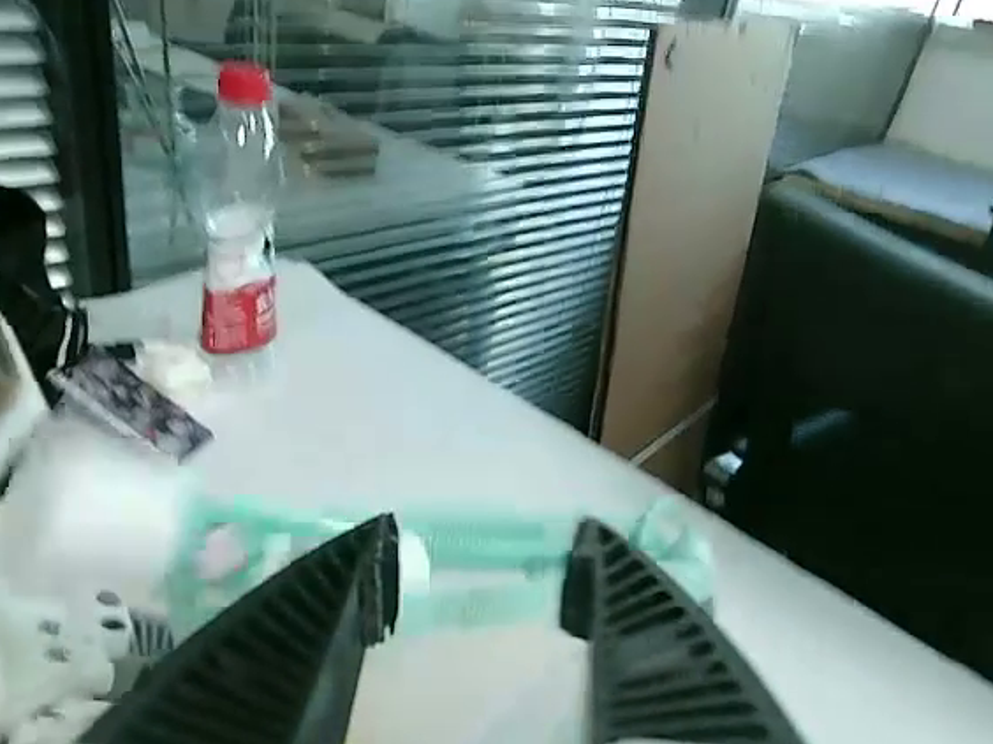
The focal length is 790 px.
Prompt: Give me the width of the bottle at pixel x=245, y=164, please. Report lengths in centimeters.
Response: 4.4

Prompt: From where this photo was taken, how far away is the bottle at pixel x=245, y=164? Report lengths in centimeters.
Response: 51.4

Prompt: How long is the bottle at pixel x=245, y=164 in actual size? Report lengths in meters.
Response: 0.208

